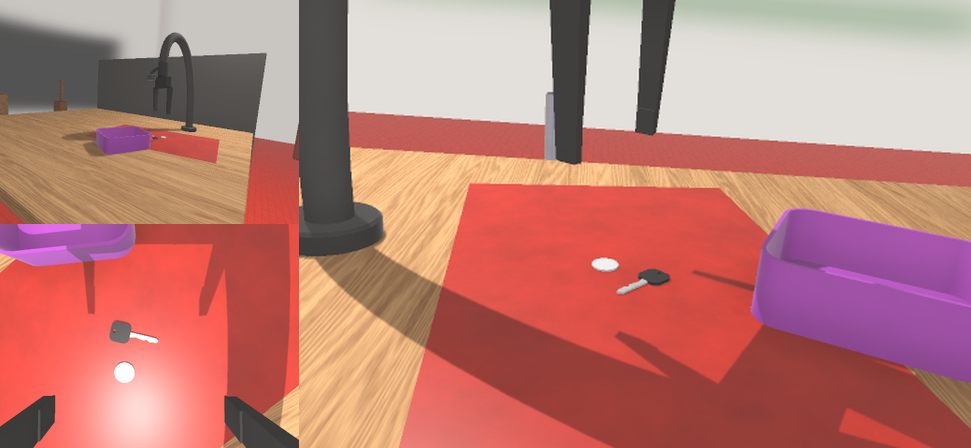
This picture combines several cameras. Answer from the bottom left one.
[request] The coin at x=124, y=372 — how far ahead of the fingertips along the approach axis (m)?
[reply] Still 0.115 metres.
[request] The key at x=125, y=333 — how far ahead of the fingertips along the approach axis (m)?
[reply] Still 0.113 metres.
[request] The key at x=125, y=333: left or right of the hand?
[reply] Left!
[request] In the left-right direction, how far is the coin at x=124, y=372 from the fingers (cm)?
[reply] Approximately 1.7 centimetres left.
